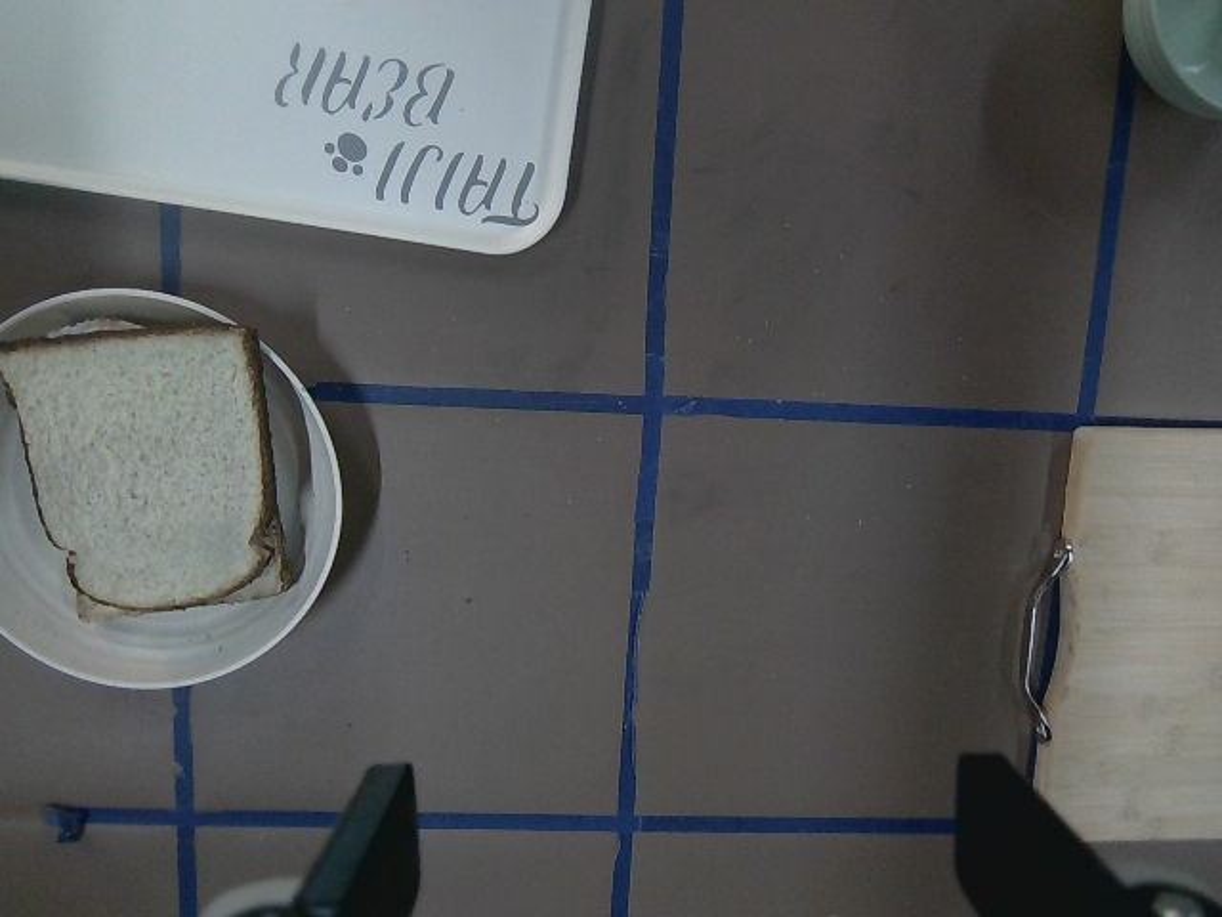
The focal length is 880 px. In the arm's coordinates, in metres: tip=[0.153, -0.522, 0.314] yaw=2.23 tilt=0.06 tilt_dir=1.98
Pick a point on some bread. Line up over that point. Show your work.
Bread: pixel (146, 438)
Where the gripper would land: (607, 505)
Error right in the image ~ -0.222 m
Error up in the image ~ 0.044 m
Image right, in the arm's axes = (cos(yaw), sin(yaw)) = (cos(2.23), sin(2.23)) = (-0.612, 0.790)
Image up, in the arm's axes = (-sin(yaw), cos(yaw)) = (-0.790, -0.612)
Move = error right * image right + error up * image up = -0.222 * (-0.612, 0.790) + 0.044 * (-0.790, -0.612) = (0.101, -0.202) m
Target = tip + move = (0.153, -0.522) + (0.101, -0.202) = (0.254, -0.724) m
Length of the move = sqrt(0.101**2 + (-0.202)**2) = 0.226 m
Lined up already (within 0.02 m)? 0.226 >= 0.02, so no
